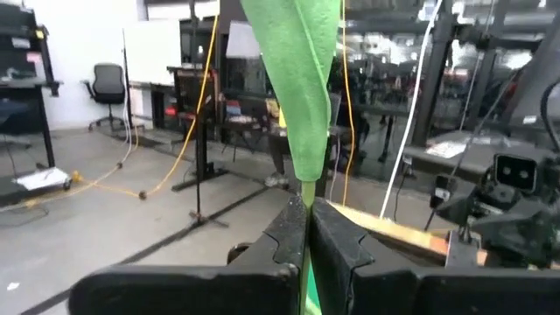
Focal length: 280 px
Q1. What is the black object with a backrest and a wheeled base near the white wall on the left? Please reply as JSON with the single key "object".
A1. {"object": "office chair"}

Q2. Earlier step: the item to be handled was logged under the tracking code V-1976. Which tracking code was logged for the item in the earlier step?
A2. V-1976

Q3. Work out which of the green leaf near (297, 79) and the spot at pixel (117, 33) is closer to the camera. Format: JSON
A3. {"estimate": "green leaf near (297, 79)"}

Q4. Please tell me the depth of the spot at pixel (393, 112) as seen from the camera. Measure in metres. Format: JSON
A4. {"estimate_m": 3.19}

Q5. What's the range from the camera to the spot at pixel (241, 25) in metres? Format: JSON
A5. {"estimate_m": 2.98}

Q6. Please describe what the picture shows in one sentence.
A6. A dark gripper is in the foreground beneath a green leaf-like item with a thin stem, with a workspace containing desks, cables and equipment in the background.

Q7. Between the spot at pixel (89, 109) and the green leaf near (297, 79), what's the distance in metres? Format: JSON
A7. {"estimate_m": 5.15}

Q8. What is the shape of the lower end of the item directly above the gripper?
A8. Tapered, narrowing downward

